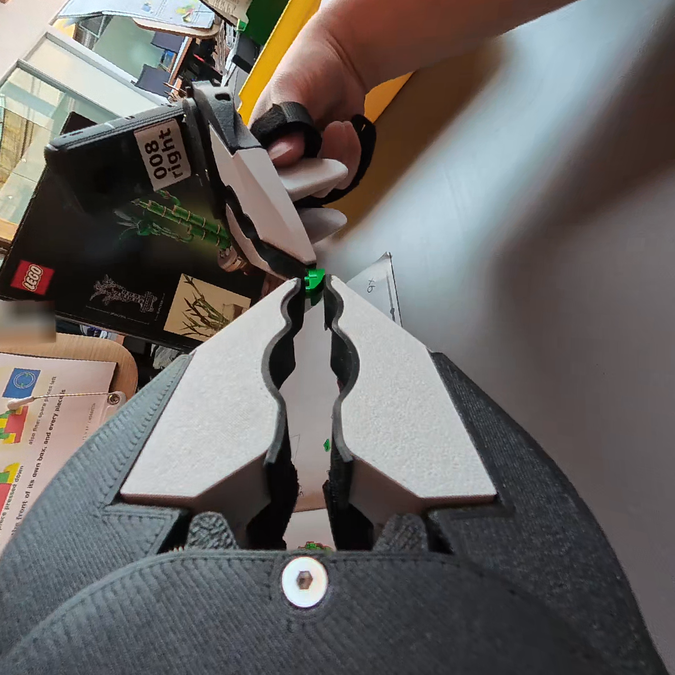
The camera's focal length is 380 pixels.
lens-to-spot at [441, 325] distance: 26.9 cm
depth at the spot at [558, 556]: 6.0 cm
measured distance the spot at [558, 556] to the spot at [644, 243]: 19.1 cm
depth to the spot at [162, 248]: 38.6 cm
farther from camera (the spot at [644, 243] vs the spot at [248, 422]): the spot at [644, 243]
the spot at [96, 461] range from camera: 6.9 cm
